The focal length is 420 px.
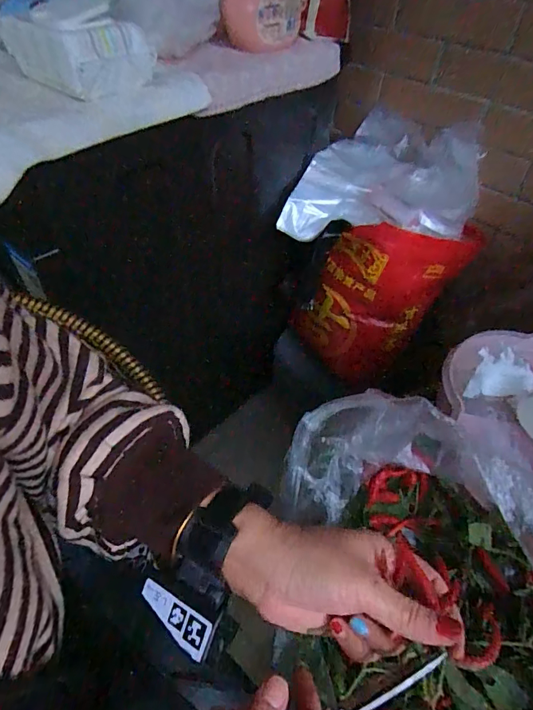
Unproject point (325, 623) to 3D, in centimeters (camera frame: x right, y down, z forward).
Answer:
(3.9, 17.7, 28.6)

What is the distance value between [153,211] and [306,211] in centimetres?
34.2

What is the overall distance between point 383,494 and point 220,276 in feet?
1.734

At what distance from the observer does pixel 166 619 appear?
28.3cm

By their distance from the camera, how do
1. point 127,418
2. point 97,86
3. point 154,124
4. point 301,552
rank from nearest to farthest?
1. point 301,552
2. point 127,418
3. point 97,86
4. point 154,124

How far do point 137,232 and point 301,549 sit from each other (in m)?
0.412

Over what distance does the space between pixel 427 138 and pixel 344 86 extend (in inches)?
8.24

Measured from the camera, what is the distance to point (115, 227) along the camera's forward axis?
1.658 ft

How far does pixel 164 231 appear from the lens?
1.730 feet

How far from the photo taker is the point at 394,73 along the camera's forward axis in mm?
755

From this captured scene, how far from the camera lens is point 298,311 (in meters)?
0.840

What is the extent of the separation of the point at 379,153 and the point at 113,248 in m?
0.548

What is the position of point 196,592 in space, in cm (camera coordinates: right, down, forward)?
(-4.7, 15.7, 28.3)

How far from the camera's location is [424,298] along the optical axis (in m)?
0.753

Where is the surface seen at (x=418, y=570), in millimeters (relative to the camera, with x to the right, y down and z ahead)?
(99, 140, 282)

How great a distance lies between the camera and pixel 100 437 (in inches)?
11.44

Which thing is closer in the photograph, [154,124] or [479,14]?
[154,124]

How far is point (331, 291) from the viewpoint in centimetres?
79.4

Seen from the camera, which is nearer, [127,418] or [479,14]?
[127,418]

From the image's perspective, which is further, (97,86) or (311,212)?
(311,212)

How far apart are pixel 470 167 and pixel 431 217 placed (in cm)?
11.9

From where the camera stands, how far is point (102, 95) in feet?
1.420

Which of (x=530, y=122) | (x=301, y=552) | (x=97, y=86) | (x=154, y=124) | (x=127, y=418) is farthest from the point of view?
(x=530, y=122)
